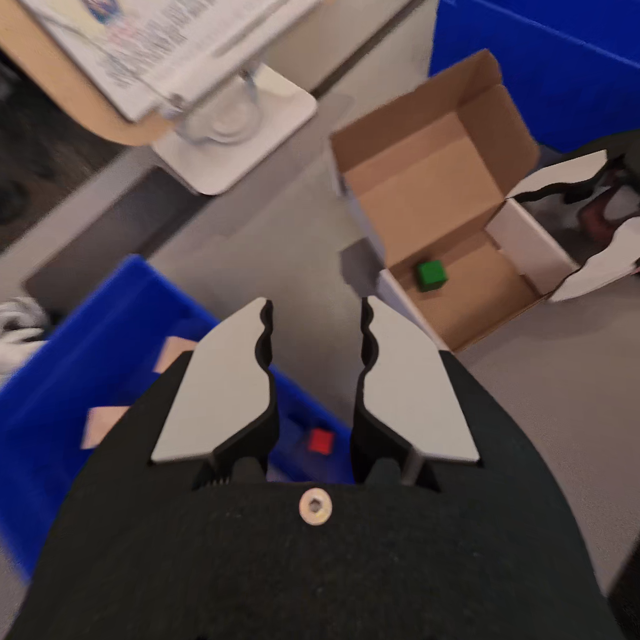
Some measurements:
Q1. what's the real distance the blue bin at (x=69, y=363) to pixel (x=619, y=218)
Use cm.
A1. 52.2

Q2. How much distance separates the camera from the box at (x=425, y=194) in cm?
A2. 26.9

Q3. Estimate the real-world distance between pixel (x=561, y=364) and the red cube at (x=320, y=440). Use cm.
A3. 26.0

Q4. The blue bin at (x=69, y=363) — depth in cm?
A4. 25.1

